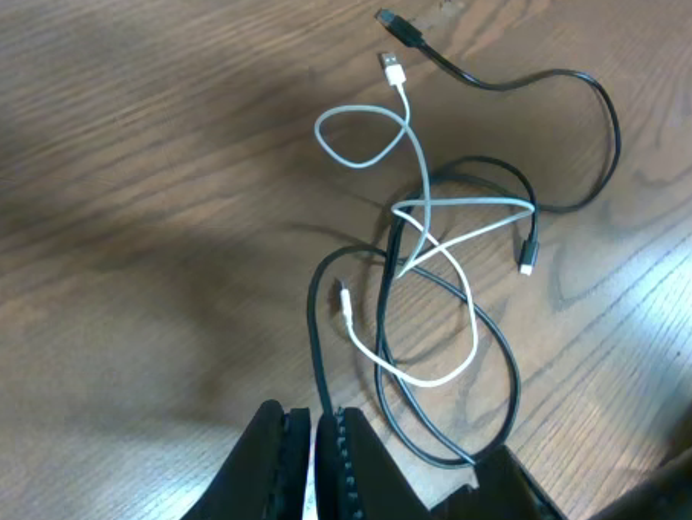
how far is it point [54, 392] to point [512, 430]
A: 31.4 cm
B: 196.7 cm
C: 57.9 cm
D: 106.8 cm
A: 31.4 cm
Quick one: depth of point [162, 340]?
A: 13.6 cm
B: 29.8 cm
B: 29.8 cm
Given point [103, 340] and point [291, 69], return the one farther from the camera.
A: point [103, 340]
B: point [291, 69]
B: point [291, 69]
